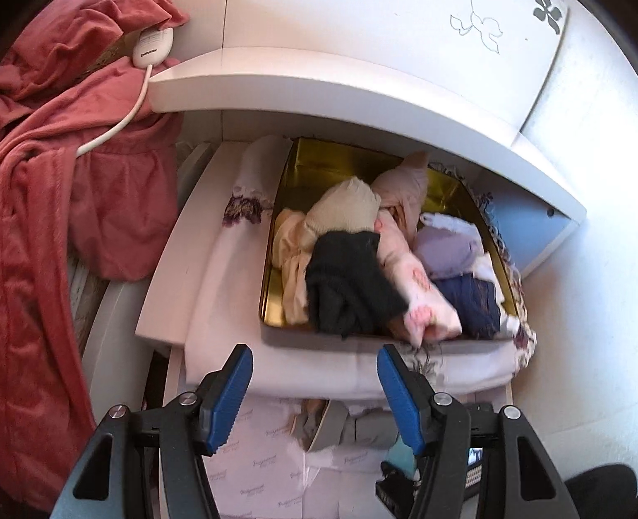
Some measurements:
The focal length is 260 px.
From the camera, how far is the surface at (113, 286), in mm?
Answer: 226 mm
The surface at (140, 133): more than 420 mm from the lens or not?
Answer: no
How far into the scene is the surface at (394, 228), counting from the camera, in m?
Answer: 0.255 m
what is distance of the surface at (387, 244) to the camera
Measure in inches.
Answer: 9.2 in
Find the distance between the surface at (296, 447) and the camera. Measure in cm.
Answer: 25.8 cm
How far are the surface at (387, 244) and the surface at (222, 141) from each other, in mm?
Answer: 369 mm
